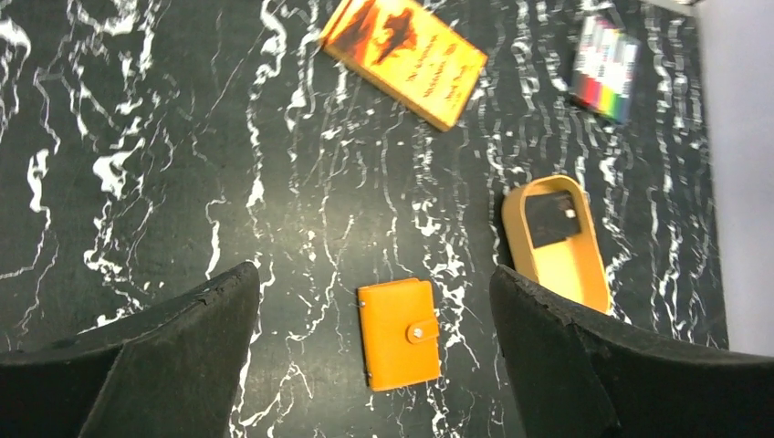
1. Would you mind estimating how wide the wallet is?
A: 20 mm
B: 163 mm
C: 40 mm
D: 81 mm
D
2. What's the distance from my viewpoint to the wallet?
A: 407 mm
B: 125 mm
C: 225 mm
A
